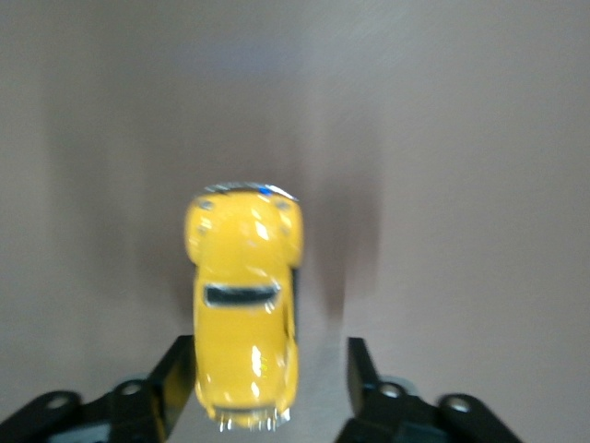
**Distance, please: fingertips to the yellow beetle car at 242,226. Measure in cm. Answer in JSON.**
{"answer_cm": 6.9}

